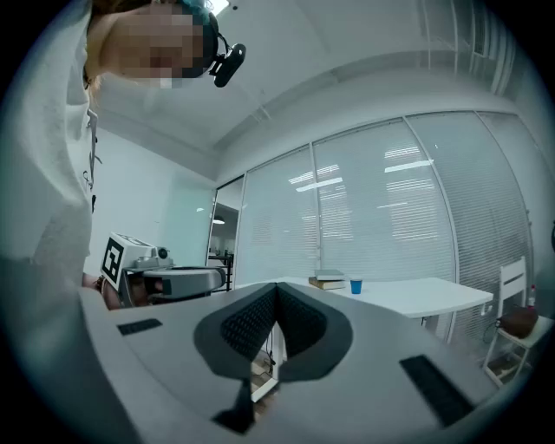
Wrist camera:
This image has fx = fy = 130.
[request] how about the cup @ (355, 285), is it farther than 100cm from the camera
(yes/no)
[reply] no
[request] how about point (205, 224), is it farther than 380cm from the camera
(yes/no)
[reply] no
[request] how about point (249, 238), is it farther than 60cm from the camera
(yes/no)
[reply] yes
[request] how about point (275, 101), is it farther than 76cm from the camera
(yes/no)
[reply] yes
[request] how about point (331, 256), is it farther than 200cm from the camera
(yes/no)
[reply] no
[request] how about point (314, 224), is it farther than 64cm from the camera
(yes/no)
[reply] yes
